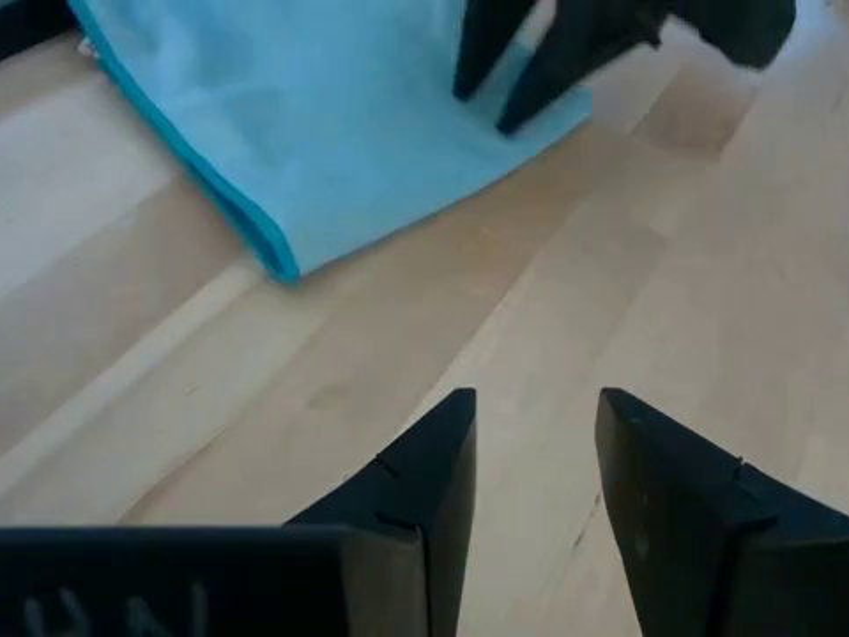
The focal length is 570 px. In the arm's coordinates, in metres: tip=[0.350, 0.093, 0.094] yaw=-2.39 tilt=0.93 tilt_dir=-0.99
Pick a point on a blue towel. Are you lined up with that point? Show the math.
Blue towel: at (305, 122)
Going straight down, the gripper lands at: (450, 536)
Gap right in the image ≈ -0.074 m
Gap up in the image ≈ 0.174 m
Image right, in the arm's axes = (cos(yaw), sin(yaw)) = (cos(-2.39), sin(-2.39)) = (-0.731, -0.683)
Image up, in the arm's axes = (-sin(yaw), cos(yaw)) = (0.683, -0.731)
Move = gap right · image right + gap up · image up = -0.074 · (-0.731, -0.683) + 0.174 · (0.683, -0.731) = (0.173, -0.077) m
Target = tip + move = (0.350, 0.093) + (0.173, -0.077) = (0.523, 0.016) m
Distance to move = √(0.173² + (-0.077)²) = 0.189 m
Lined up (within 0.02 m)? 0.189 ≥ 0.02, so no
